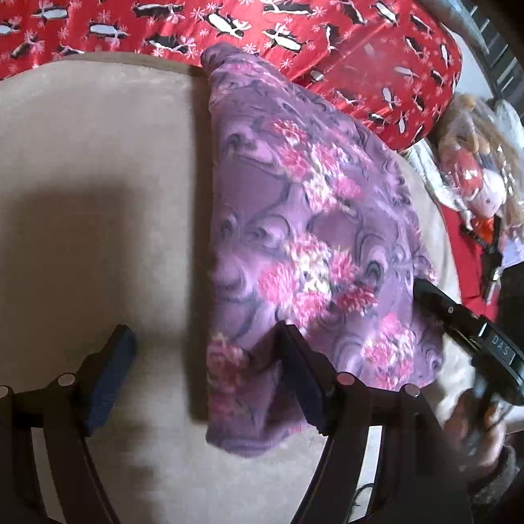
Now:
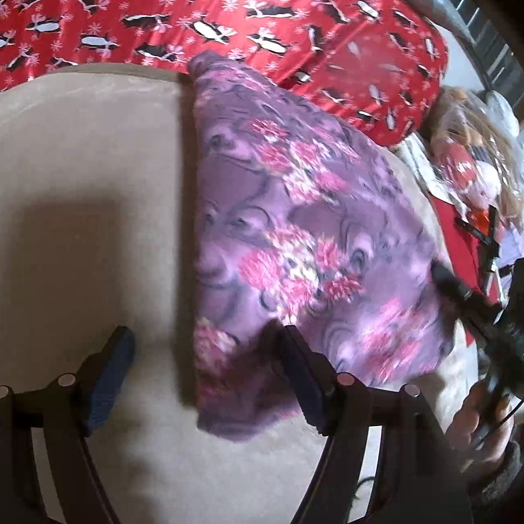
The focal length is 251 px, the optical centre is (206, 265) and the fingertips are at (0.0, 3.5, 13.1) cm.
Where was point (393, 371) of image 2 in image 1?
[395, 386]
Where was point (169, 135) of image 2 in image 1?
[181, 130]
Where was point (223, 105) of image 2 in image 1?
[241, 101]
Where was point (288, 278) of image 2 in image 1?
[301, 292]
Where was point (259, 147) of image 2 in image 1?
[281, 150]
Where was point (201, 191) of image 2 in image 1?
[219, 195]
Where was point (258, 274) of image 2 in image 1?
[275, 288]
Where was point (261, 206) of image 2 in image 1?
[282, 214]
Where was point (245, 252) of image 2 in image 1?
[264, 265]
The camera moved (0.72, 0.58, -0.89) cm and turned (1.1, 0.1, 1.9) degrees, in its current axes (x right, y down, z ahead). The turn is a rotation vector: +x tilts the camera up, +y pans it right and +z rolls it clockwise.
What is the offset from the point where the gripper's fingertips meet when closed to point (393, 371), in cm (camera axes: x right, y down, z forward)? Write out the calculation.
In image 1: (395, 386)
Lens distortion: too large to triangulate
Depth by eye ≈ 12.5 cm
Right of the camera ≈ 12.9 cm
Down from the camera ≈ 7.3 cm
Offset = (right, down, depth) - fingertips = (12.9, 7.3, 12.5) - (0.0, 3.5, 13.1) = (12.9, 3.8, -0.6) cm
Between the fingers? no
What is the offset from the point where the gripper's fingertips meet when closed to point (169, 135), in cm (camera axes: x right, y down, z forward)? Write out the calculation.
In image 1: (181, 130)
Lens distortion: too large to triangulate
Depth by eye ≈ 18.0 cm
Right of the camera ≈ -3.0 cm
Down from the camera ≈ -10.4 cm
Offset = (right, down, depth) - fingertips = (-3.0, -10.4, 18.0) - (0.0, 3.5, 13.1) = (-3.0, -13.9, 4.9) cm
Between the fingers? no
